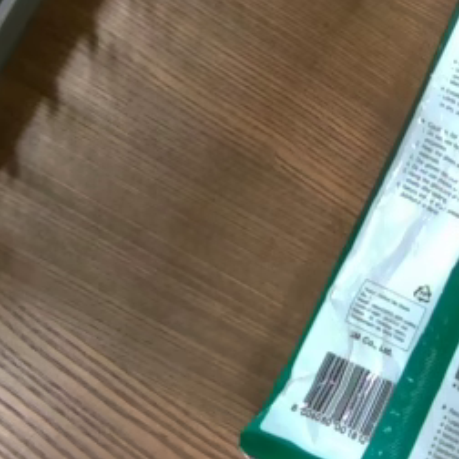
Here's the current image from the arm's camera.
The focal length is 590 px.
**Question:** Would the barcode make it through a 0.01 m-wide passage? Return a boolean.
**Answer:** false

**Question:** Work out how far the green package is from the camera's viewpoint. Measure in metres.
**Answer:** approx. 0.270 m

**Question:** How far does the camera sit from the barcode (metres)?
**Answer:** approx. 0.268 m

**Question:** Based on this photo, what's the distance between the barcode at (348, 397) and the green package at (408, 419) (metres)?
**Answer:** approx. 0.030 m

